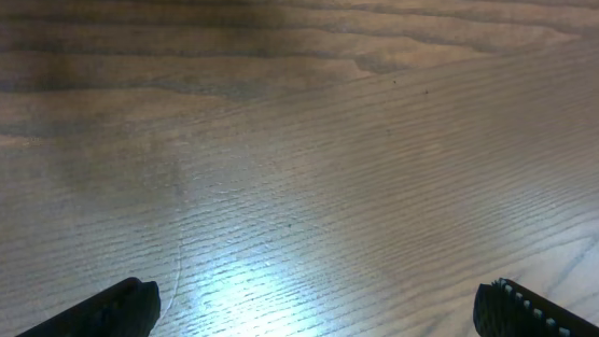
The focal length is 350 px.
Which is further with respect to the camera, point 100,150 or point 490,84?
point 490,84

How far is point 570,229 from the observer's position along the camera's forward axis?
29.9cm

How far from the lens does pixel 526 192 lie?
27.4cm

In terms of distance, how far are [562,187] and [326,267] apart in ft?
0.749

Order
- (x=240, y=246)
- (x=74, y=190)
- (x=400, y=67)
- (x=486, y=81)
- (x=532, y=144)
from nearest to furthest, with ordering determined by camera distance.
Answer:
(x=74, y=190) < (x=240, y=246) < (x=400, y=67) < (x=486, y=81) < (x=532, y=144)

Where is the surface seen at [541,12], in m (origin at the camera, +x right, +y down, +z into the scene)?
(0.186, -0.120, 0.258)

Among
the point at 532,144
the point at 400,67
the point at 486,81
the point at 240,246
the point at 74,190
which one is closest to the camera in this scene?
the point at 74,190

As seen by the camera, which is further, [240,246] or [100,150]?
[240,246]

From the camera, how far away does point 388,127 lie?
0.222m

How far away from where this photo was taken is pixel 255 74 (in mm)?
191

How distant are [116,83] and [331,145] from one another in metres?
0.116

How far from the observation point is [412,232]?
238 millimetres

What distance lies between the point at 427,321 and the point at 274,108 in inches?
7.52

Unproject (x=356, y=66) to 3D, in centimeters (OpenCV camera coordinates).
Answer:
(3.4, -6.2, 21.0)

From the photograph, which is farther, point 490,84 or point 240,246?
point 490,84

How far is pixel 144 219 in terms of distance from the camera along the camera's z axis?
0.590ft

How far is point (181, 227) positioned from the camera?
0.186 m

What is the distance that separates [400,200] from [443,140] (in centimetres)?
5.3

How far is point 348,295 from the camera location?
0.226 metres

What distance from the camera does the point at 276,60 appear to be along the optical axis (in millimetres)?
194

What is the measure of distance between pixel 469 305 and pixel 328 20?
23.4 centimetres

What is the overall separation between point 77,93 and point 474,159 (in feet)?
0.811

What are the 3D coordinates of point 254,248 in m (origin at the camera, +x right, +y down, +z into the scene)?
(-0.025, 0.046, 0.201)
